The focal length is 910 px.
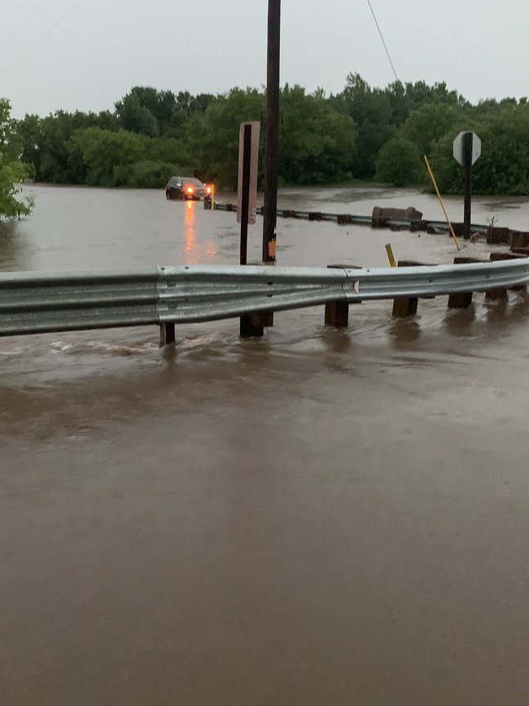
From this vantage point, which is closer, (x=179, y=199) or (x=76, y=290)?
(x=76, y=290)

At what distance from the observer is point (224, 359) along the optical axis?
27.0ft

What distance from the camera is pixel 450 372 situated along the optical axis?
782cm

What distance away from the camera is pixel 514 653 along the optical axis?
11.0 feet

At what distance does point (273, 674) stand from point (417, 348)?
6.05 meters

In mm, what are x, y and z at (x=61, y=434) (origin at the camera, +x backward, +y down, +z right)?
(-5847, 525, -1311)

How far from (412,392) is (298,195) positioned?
6521 centimetres

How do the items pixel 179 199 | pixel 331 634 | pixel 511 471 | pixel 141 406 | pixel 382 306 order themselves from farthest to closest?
1. pixel 179 199
2. pixel 382 306
3. pixel 141 406
4. pixel 511 471
5. pixel 331 634

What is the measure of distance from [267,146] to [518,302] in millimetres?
8609

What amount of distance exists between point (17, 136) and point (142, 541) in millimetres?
30051

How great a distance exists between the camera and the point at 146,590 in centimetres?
373

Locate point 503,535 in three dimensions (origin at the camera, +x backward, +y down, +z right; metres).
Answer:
(-4.37, 0.86, 1.12)

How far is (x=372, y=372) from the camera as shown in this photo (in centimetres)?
782

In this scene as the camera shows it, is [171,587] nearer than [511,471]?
Yes

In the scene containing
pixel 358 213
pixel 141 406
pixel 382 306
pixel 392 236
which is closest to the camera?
pixel 141 406

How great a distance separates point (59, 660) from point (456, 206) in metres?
47.7

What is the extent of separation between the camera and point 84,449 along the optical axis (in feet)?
18.2

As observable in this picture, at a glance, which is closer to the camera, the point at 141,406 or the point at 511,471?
the point at 511,471

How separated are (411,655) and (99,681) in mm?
1097

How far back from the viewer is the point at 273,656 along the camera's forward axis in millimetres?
3266

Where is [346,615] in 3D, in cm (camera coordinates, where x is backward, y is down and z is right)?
(-358, 102, 32)

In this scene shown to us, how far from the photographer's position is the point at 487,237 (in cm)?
2429

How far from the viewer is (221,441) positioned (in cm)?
576
